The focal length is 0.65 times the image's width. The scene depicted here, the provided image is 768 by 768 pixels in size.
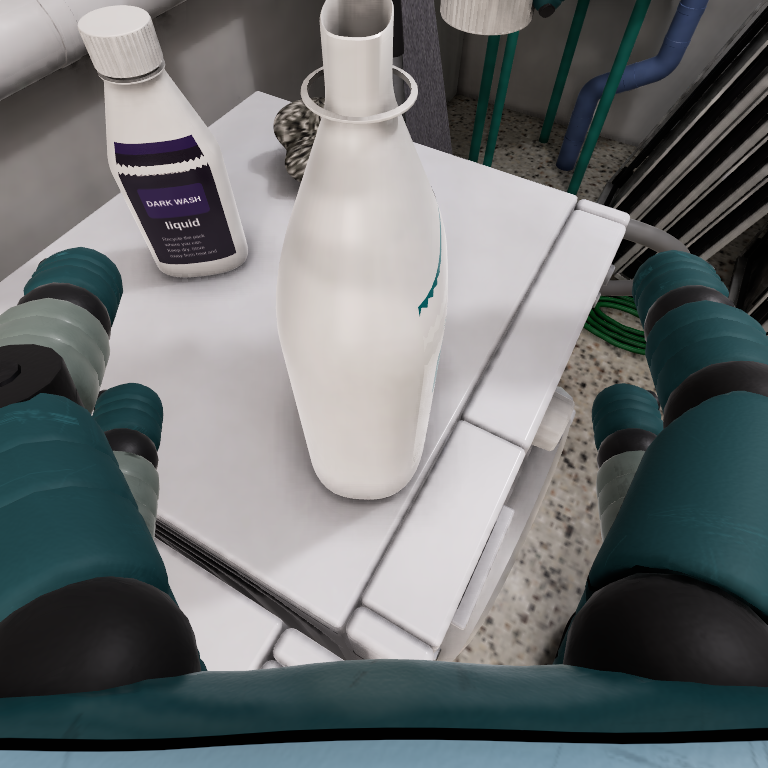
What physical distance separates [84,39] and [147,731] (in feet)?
1.653

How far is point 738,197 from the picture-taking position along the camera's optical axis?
134.3cm

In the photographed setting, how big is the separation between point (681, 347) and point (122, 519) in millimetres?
86

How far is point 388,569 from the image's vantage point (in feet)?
1.344

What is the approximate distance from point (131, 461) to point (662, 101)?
2475mm

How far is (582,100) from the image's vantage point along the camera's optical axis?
1.839 meters

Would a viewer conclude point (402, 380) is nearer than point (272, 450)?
Yes

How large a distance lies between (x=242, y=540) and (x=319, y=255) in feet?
0.889

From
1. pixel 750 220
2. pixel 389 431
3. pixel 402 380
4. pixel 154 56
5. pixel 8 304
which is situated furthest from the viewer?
pixel 750 220

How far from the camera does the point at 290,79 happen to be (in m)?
1.320

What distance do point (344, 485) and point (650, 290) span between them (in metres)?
0.334

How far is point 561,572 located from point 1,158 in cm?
136.6

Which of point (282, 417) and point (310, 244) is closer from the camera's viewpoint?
point (310, 244)

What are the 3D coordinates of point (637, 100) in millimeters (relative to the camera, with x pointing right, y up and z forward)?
(1015, 1135, 2032)

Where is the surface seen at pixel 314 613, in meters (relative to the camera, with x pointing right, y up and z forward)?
(-0.054, -0.178, 0.394)

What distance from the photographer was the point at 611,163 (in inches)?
82.48

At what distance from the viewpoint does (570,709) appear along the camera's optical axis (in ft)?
0.114

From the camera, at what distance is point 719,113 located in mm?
1243

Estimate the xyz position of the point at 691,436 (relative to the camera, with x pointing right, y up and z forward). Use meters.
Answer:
(0.038, -0.006, 0.063)

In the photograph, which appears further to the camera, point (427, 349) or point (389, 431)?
point (389, 431)

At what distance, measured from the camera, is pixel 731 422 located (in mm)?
62

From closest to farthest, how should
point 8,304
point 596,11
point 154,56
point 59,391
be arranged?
point 59,391 < point 154,56 < point 8,304 < point 596,11

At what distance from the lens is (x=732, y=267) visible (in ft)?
5.815
